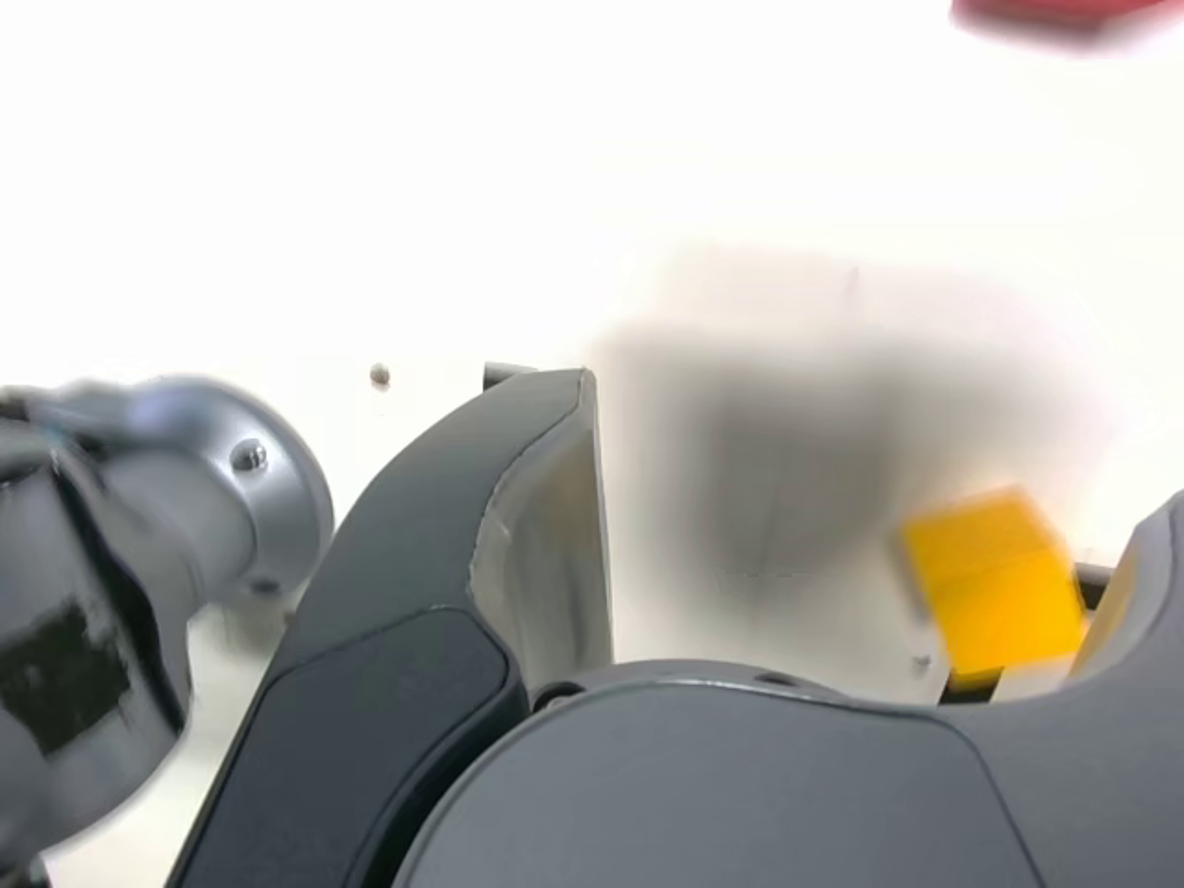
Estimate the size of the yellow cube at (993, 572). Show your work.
Real size ~ 5.5 cm
Opposite edges: (969, 500), (1024, 665)
Apparent size = sqrt((1024 - 969)**2 + (665 - 500)**2) = 174 px
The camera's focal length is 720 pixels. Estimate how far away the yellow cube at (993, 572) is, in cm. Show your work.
Distance = focal length * real size / apparent size = 720 * 5.5 / 174 = 22.8 cm
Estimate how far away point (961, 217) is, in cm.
21.4
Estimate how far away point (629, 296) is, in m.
0.242
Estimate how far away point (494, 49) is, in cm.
21.8
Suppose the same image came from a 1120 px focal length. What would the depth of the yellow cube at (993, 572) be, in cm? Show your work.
Distance = focal length * real size / apparent size = 1120 * 5.5 / 174 = 35.4 cm
